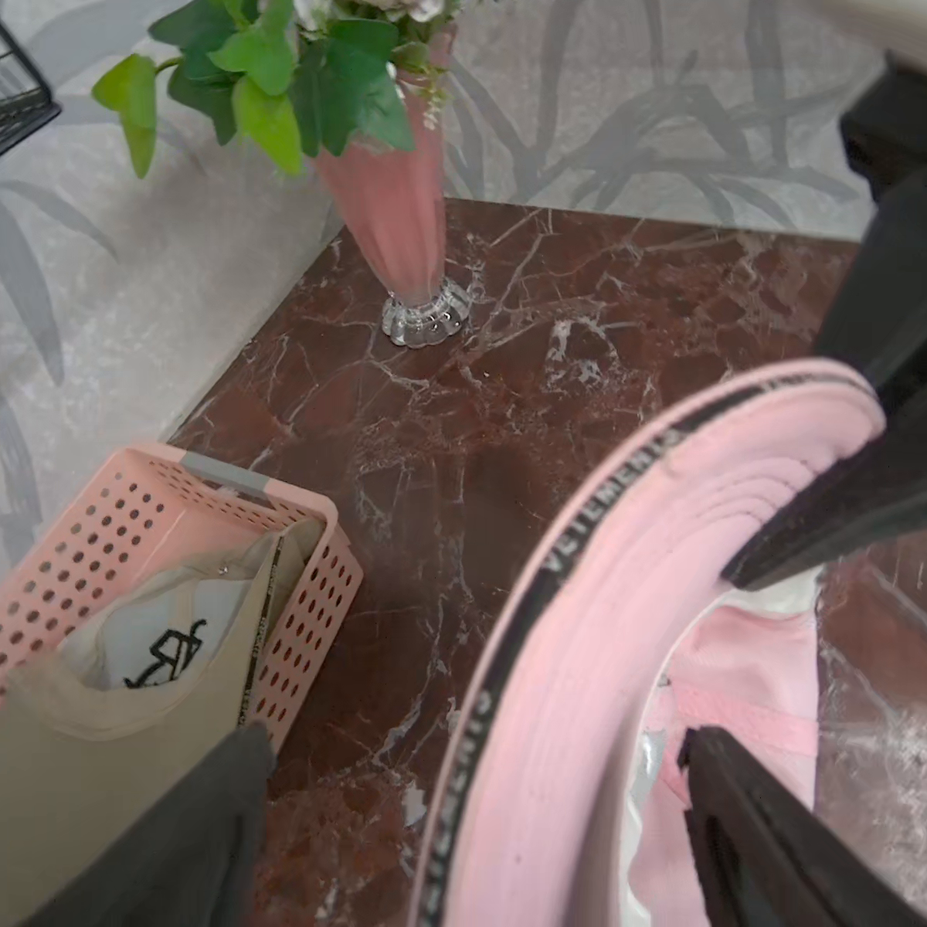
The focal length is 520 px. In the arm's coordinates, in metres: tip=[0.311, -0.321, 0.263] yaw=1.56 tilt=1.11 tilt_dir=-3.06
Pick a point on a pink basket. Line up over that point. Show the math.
Pink basket: at (164, 507)
Spot straight below the gripper: (553, 832)
Gap right in the picture ≈ -0.307 m
Gap up in the picture ≈ 0.218 m
Picture right, in the arm's axes = (cos(yaw), sin(yaw)) = (cos(1.56), sin(1.56)) = (0.011, 1.000)
Picture up, in the arm's axes = (-sin(yaw), cos(yaw)) = (-1.000, 0.011)
Move = gap right × picture right + gap up × picture up = -0.307 × (0.011, 1.000) + 0.218 × (-1.000, 0.011) = (-0.221, -0.305) m
Goal = tip + move = (0.311, -0.321) + (-0.221, -0.305) = (0.090, -0.626) m
Length of the move = √((-0.221)² + (-0.305)²) = 0.377 m
Lined up to begin with (within 0.02 m)? 0.377 ≥ 0.02, so no
